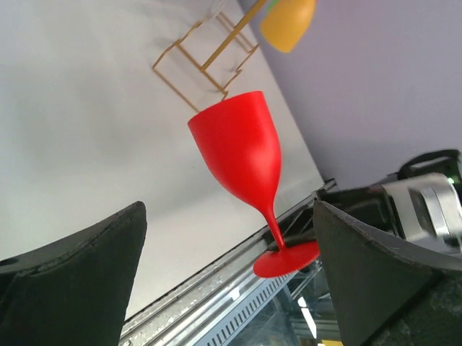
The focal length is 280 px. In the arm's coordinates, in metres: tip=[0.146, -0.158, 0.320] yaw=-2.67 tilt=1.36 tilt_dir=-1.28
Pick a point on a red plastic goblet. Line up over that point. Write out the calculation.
Red plastic goblet: at (234, 133)
Where the gripper would land: (80, 262)
Error right in the picture ~ 0.047 m
Error up in the picture ~ 0.090 m
Picture right, in the arm's axes = (cos(yaw), sin(yaw)) = (cos(-2.67), sin(-2.67)) = (-0.891, -0.454)
Picture up, in the arm's axes = (-sin(yaw), cos(yaw)) = (0.454, -0.891)
Move = error right * picture right + error up * picture up = 0.047 * (-0.891, -0.454) + 0.090 * (0.454, -0.891) = (-0.001, -0.102) m
Target = tip + move = (0.146, -0.158) + (-0.001, -0.102) = (0.145, -0.260) m
Distance to move = sqrt((-0.001)**2 + (-0.102)**2) = 0.102 m
Lined up before moving (within 0.02 m)? 0.102 >= 0.02, so no
